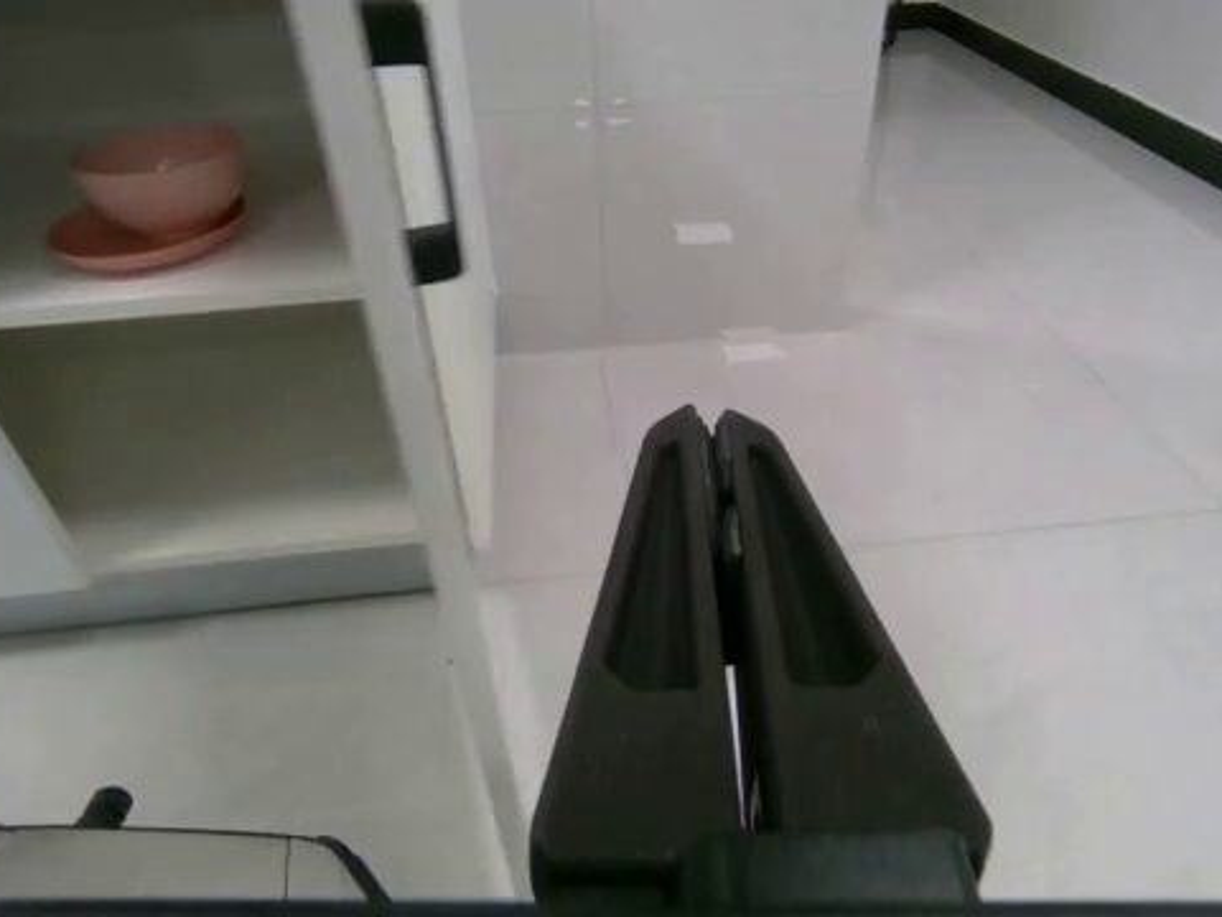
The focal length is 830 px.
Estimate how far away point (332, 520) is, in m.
0.836
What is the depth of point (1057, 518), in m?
1.012
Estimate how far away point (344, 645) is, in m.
0.873
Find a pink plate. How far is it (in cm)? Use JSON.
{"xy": [92, 243], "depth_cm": 71.0}
